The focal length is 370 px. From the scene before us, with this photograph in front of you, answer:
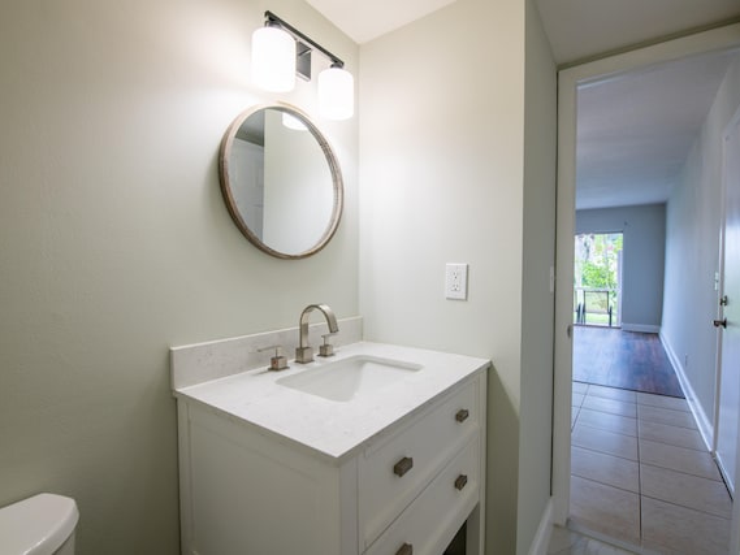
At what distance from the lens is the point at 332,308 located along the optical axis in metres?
1.50

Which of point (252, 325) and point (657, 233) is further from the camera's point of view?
point (657, 233)

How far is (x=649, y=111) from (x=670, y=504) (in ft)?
8.52

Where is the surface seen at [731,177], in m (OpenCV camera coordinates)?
(2.06, -0.57, 2.08)

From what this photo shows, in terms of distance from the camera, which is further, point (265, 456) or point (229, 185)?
point (229, 185)

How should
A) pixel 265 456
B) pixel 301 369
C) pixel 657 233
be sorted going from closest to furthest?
pixel 265 456
pixel 301 369
pixel 657 233

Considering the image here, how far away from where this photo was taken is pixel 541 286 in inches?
58.6

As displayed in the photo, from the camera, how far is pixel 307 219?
4.61 ft

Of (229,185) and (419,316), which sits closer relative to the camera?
(229,185)

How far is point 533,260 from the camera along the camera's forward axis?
53.6 inches

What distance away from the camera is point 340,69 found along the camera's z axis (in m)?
1.33

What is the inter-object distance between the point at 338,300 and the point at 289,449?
32.5 inches

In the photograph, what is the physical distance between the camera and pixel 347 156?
61.5 inches

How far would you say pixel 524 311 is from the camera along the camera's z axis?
4.10 feet

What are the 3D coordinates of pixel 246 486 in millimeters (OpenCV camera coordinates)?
(-285, 485, 857)

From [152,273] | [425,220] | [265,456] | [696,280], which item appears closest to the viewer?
[265,456]

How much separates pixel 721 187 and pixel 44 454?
3438 millimetres

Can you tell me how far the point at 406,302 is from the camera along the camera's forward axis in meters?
1.49

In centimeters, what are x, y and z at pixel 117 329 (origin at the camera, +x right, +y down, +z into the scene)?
(-62, 13, 91)

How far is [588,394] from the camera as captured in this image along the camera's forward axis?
3356mm

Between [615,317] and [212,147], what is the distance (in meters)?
8.06

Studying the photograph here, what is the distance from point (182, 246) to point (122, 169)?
233 millimetres

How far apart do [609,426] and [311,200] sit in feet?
9.04
